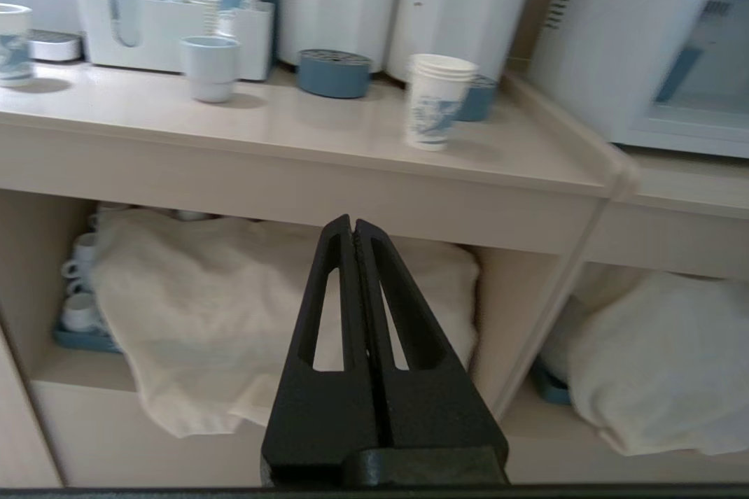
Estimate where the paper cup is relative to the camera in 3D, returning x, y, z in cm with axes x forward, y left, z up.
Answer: (50.7, -14.1, 19.5)
